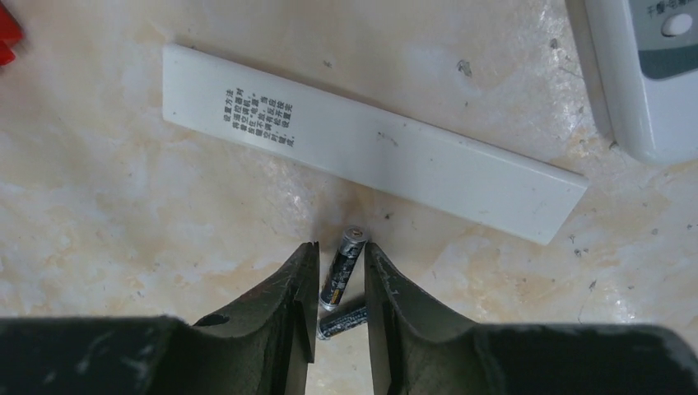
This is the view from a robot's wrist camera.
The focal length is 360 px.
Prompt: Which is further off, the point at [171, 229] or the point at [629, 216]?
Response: The point at [171, 229]

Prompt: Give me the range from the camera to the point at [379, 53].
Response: ~114 mm

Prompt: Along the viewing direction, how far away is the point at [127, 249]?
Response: ~177 mm

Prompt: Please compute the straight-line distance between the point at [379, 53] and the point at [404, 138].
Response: ~29 mm

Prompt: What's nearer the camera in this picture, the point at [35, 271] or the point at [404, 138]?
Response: The point at [404, 138]

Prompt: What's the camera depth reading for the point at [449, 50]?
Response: ~110 mm

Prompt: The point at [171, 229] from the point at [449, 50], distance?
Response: ~140 mm

